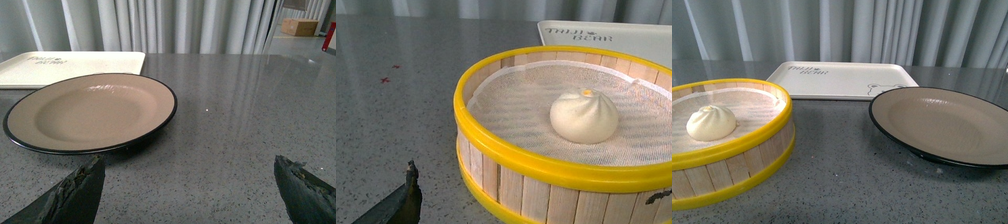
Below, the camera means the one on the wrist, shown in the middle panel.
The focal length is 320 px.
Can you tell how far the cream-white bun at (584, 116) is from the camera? 25.3 centimeters
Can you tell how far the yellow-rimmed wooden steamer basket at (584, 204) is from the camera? 18.7 centimeters
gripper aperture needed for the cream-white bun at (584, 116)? 5.8 centimeters
